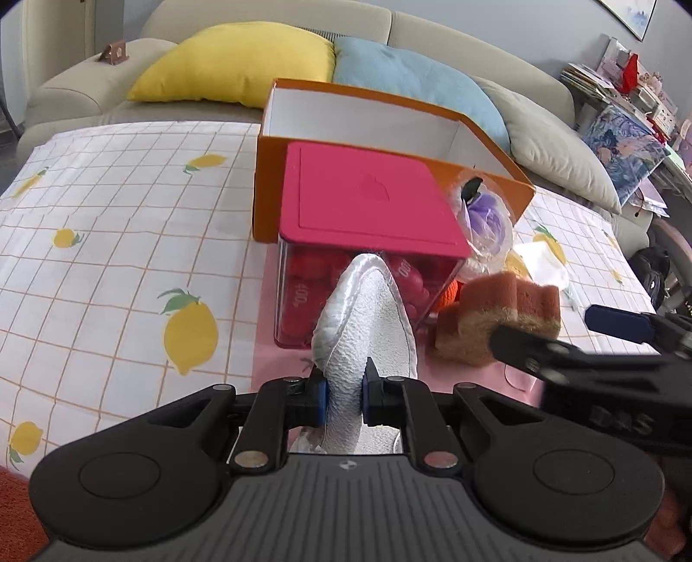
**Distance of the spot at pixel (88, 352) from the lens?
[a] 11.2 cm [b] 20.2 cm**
[b]

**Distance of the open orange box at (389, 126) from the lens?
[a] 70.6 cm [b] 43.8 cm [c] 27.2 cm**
[b]

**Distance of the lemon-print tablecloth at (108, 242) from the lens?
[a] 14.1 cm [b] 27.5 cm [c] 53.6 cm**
[b]

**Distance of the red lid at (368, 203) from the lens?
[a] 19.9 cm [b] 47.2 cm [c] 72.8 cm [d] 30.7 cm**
[a]

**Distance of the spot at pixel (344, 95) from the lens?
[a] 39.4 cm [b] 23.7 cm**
[a]

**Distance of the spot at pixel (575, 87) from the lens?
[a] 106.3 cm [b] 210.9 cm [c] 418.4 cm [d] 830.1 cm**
[a]

